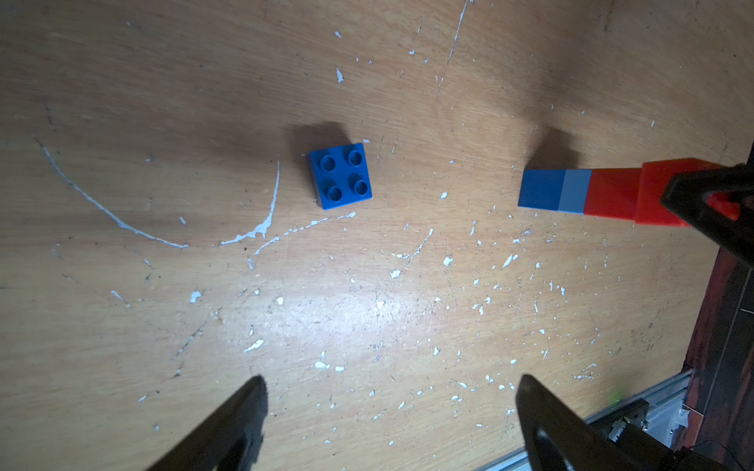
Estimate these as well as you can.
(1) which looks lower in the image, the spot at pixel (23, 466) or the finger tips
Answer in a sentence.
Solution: In the image, the spot at pixel (23, 466) appears lower than the finger tips.
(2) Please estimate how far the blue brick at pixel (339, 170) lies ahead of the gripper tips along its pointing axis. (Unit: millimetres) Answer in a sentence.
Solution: The blue brick at pixel (339, 170) lies ahead of the gripper tips, along the gripper axis, by 92 mm.
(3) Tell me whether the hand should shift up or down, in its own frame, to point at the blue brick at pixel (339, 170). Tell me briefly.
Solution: The gripper should go up.
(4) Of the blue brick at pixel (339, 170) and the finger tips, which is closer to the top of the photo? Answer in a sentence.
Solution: The blue brick at pixel (339, 170) is closer to the top edge than the finger tips.
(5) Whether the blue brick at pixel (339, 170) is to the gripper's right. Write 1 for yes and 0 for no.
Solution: 0
